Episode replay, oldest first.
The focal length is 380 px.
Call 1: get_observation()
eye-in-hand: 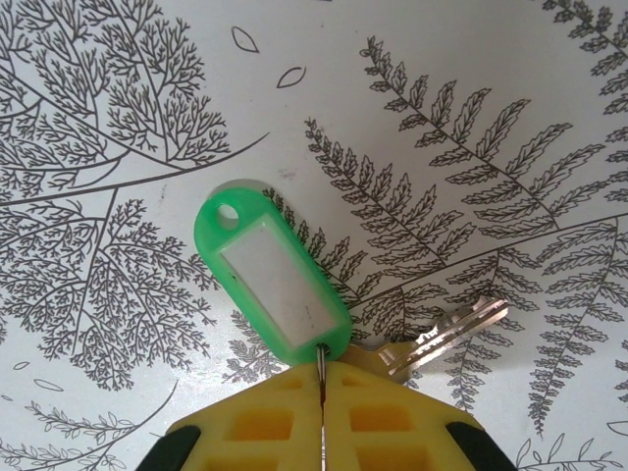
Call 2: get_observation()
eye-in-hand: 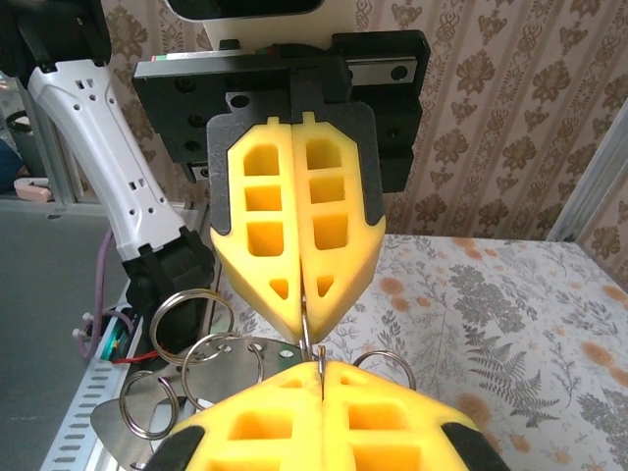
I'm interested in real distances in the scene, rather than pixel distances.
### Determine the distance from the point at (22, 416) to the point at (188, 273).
Roughly 22.1 cm.

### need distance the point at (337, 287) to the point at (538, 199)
Estimated: 84.3 cm.

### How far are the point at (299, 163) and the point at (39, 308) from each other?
Approximately 54.2 cm.

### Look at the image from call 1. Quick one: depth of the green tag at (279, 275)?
It's about 9.3 cm away.

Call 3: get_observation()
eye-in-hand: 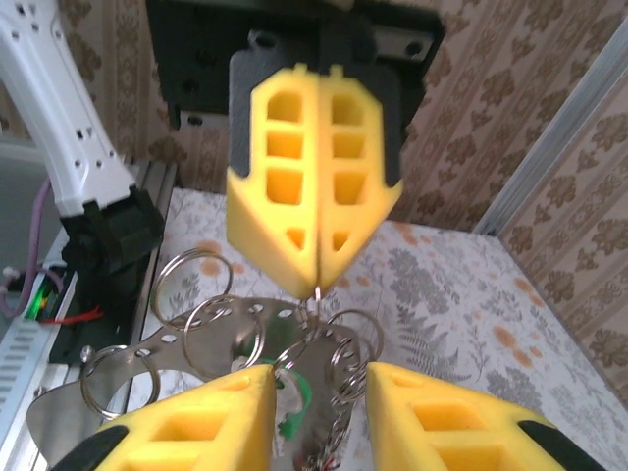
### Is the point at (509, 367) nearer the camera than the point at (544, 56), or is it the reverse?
Looks like the point at (509, 367).

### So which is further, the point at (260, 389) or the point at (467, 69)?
I think the point at (467, 69).

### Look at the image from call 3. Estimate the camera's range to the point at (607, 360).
About 65.7 cm.

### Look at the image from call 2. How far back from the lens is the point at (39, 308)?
The depth is 50.2 cm.

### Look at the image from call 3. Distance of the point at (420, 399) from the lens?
The camera is 7.1 cm from the point at (420, 399).

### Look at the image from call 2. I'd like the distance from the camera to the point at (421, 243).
Roughly 72.2 cm.

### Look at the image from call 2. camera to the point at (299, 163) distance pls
Estimated at 11.6 cm.

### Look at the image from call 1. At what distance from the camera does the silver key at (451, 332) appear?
I'd estimate 9.2 cm.

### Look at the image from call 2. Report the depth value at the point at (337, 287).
About 10.8 cm from the camera.

